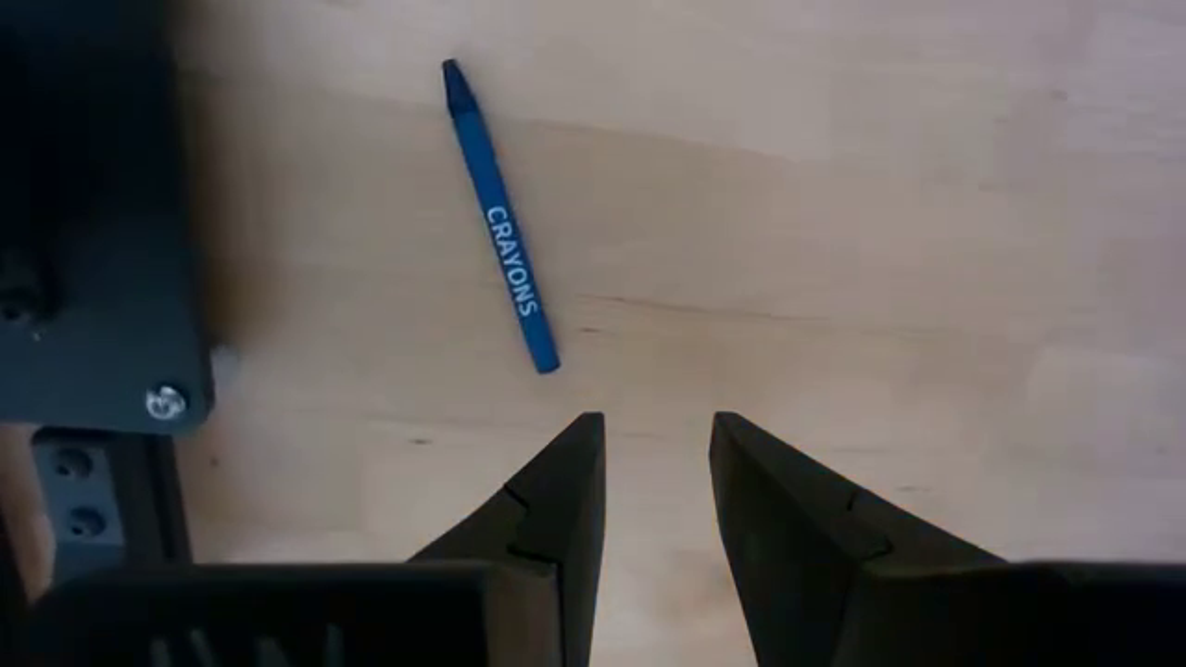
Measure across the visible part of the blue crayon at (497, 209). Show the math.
Real size: about 8.8 cm
Edge pixels: (448, 60), (551, 371)
Size in the image = sqrt((551 - 448)^2 + (371 - 60)^2) = 328 px
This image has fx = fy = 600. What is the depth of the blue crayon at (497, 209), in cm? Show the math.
Depth = focal length * real size / size in the image = 600 * 8.8 / 328 = 16.1 cm
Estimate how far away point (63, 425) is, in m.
0.153
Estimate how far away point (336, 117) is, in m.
0.153
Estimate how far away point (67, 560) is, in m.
0.168
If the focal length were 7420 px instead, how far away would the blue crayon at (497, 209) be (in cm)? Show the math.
Depth = focal length * real size / size in the image = 7420 * 8.8 / 328 = 199.1 cm
